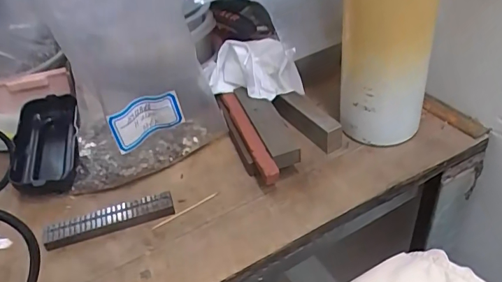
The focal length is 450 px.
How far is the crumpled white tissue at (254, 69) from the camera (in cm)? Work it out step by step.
Opposite edges: (203, 71), (297, 68)
Actual size ≈ 8.7 cm
Apparent size = √((297 - 203)² + (71 - 68)²) = 94 px
Depth = focal length × actual size / apparent size = 450 × 8.7 / 94 = 41.6 cm
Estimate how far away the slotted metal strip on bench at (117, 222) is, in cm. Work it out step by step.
Opposite edges: (42, 238), (172, 200)
Actual size ≈ 10.5 cm
Apparent size = √((172 - 42)² + (238 - 200)²) = 135 px
Depth = focal length × actual size / apparent size = 450 × 10.5 / 135 = 35.0 cm
